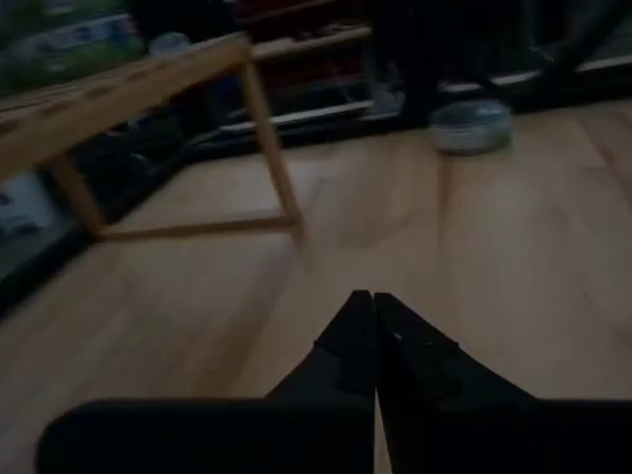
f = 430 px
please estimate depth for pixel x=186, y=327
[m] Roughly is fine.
0.31 metres or so.

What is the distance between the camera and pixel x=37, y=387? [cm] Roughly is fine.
Pixel x=37, y=387 sits about 29 centimetres away.

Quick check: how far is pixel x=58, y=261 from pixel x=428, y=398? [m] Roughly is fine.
Looks like 0.50 metres.

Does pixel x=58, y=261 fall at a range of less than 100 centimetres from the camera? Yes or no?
Yes

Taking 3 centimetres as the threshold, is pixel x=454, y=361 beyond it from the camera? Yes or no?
Yes

